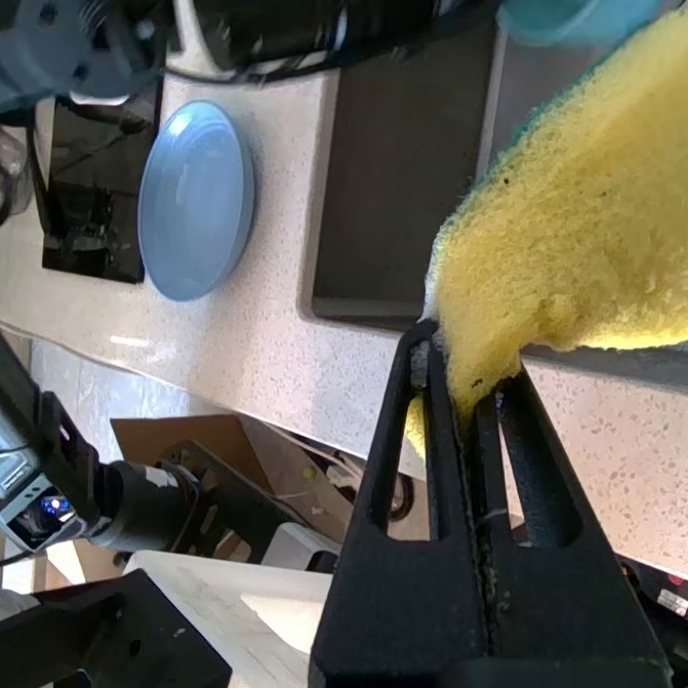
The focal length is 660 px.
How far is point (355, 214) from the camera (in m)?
0.624
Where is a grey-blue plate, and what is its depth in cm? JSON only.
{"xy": [196, 191], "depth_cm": 68.7}
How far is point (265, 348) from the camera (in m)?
0.616
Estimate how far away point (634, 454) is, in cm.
37.8
